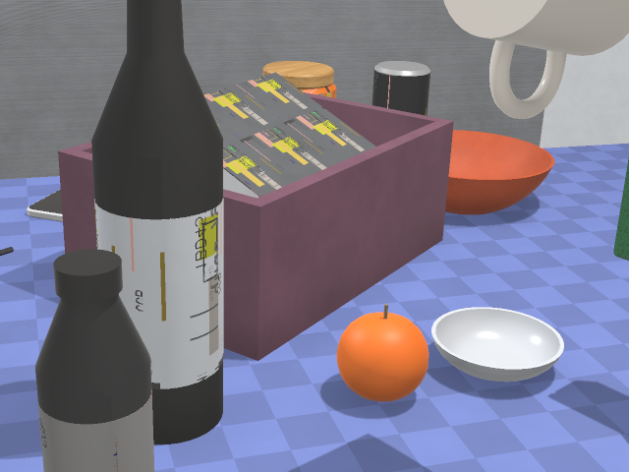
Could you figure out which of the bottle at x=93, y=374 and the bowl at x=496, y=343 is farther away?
the bowl

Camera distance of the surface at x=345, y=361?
619 millimeters

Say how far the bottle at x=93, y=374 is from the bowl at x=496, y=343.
380 millimeters

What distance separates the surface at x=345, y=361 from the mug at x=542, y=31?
269 millimeters

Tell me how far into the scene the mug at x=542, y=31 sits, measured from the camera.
438 millimeters

